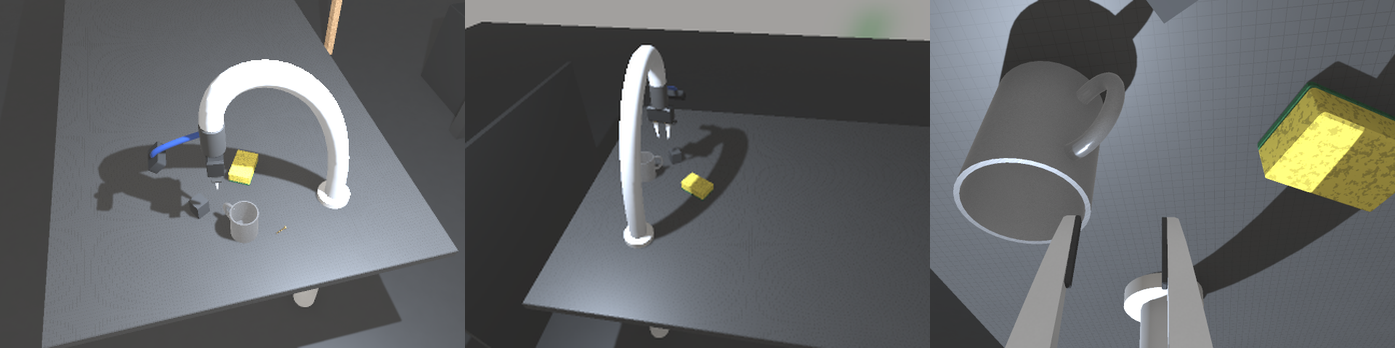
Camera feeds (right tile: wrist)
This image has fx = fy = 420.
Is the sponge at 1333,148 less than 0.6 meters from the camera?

Yep.

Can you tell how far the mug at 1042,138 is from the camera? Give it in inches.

8.7

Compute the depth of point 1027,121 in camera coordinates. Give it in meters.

0.227

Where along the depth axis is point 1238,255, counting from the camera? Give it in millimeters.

434

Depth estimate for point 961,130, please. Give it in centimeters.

30.8

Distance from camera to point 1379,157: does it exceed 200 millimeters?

Yep.

